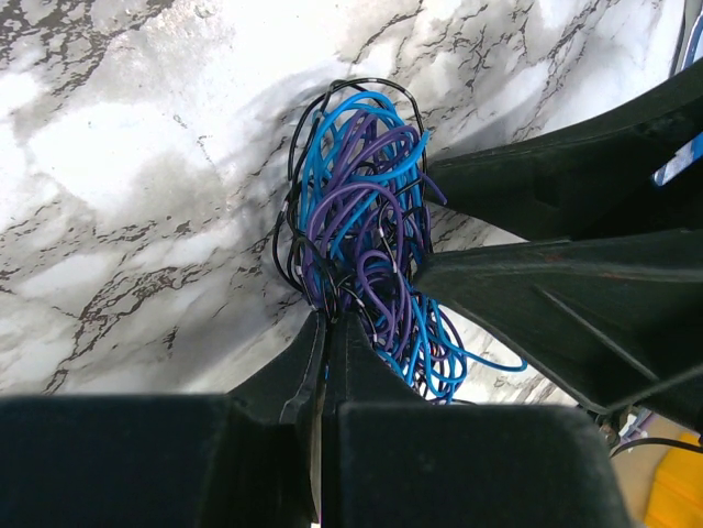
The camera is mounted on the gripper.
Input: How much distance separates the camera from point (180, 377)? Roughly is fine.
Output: 145 millimeters
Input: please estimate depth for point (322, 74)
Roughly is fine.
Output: 143 millimeters
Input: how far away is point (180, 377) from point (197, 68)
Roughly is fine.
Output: 97 millimeters
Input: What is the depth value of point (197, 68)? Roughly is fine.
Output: 120 millimeters
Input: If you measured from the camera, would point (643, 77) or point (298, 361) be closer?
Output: point (298, 361)
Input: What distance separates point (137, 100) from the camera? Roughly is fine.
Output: 114 millimeters
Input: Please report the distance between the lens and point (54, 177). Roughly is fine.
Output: 108 millimeters
